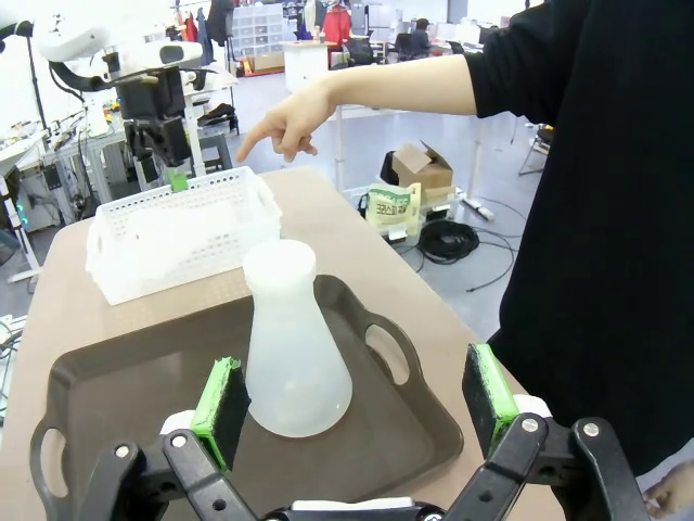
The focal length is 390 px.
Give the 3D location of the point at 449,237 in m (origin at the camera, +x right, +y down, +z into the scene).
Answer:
(0.563, -0.189, 2.127)

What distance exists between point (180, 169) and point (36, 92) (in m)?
2.296

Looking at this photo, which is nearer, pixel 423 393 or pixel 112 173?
pixel 423 393

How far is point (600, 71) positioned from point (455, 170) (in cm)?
293.4

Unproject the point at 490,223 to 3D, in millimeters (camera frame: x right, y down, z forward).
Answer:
(913, -308, 2394)

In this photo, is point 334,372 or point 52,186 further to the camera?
point 52,186

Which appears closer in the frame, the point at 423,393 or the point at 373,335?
the point at 423,393

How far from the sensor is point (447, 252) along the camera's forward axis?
2.050 m

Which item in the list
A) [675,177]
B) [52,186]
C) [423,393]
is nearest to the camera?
[675,177]

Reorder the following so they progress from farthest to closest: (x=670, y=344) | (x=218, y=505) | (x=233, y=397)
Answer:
(x=670, y=344) → (x=233, y=397) → (x=218, y=505)

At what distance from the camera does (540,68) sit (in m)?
0.358

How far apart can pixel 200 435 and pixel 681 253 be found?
33.8cm

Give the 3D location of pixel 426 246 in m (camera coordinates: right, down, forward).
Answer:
(0.418, -0.129, 2.059)

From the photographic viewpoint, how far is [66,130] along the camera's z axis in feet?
6.113

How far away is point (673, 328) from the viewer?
0.806 feet

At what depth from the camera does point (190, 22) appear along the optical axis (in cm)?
318.9

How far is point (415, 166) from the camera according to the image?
82.22 inches

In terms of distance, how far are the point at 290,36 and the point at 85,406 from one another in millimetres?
6717

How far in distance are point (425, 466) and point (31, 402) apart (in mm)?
458

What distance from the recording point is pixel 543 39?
0.338 metres

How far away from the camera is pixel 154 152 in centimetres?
48.0

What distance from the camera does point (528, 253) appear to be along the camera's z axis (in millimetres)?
429

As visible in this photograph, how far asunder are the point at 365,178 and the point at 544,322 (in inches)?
103.85
